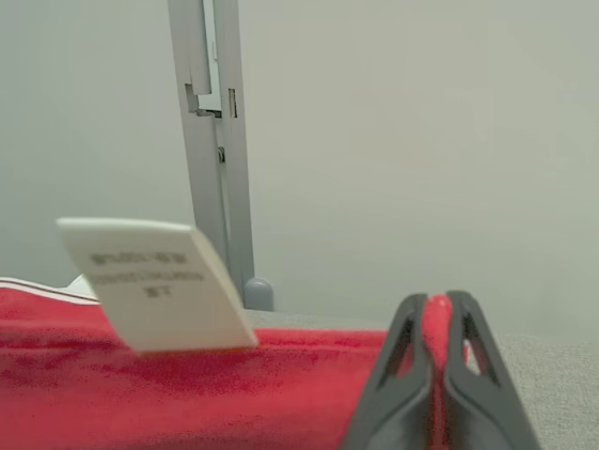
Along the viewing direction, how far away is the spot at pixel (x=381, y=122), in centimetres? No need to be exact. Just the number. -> 67
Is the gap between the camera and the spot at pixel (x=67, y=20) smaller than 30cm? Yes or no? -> no
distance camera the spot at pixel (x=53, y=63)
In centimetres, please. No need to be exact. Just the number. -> 75
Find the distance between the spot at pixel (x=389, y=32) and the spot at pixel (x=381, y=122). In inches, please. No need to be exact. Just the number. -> 4
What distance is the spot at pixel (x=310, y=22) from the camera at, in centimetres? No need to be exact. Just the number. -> 65
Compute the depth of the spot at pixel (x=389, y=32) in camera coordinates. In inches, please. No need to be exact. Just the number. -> 25
